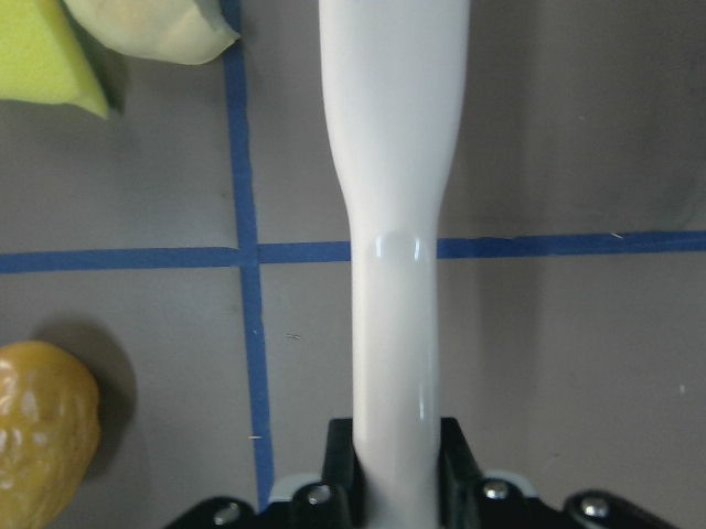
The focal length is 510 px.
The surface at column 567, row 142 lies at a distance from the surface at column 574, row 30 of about 5 cm.
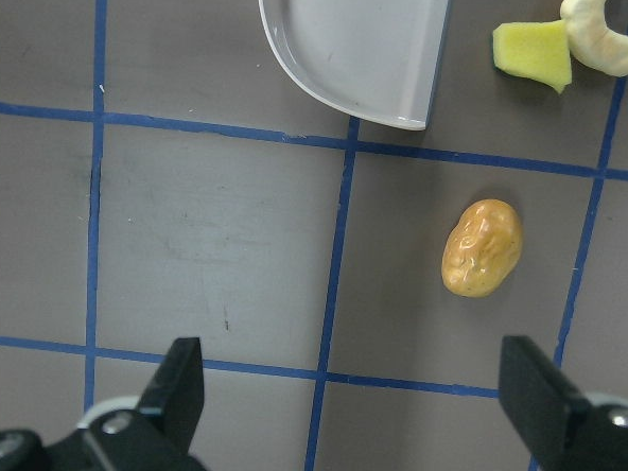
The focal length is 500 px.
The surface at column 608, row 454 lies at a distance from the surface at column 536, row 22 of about 42 cm.
